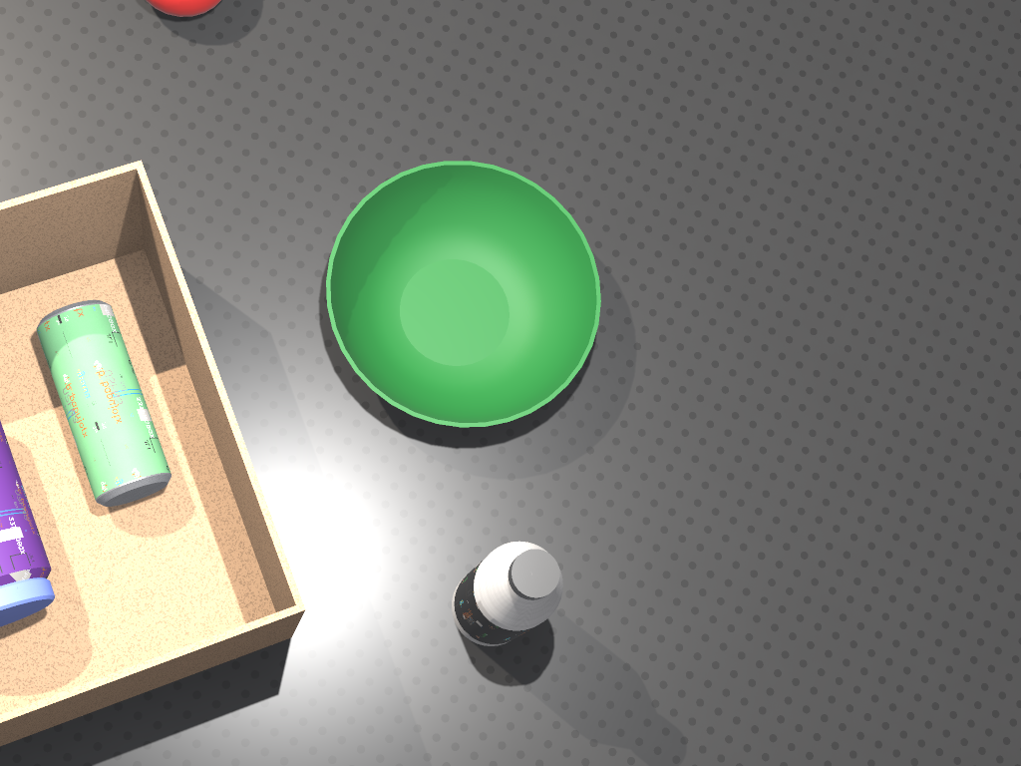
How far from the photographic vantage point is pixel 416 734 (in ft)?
4.11

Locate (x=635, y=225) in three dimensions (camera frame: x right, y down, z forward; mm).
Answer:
(94, -118, 1367)

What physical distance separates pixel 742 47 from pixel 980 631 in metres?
0.48

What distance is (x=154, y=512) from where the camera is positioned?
4.120ft

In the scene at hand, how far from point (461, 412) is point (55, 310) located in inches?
11.26

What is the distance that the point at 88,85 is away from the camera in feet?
4.34

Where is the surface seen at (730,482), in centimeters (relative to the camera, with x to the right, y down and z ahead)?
(16.1, 7.3, 133.3)

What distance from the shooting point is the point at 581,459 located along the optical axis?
4.325 ft

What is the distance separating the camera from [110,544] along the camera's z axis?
1246 millimetres

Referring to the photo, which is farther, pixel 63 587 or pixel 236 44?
pixel 236 44

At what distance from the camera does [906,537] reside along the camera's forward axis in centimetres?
134.6

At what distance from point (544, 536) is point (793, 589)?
187 millimetres

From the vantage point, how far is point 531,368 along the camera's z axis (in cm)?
130.8

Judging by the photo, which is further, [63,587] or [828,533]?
[828,533]

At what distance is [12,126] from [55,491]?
26.9 cm

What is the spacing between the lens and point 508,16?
1.39 meters
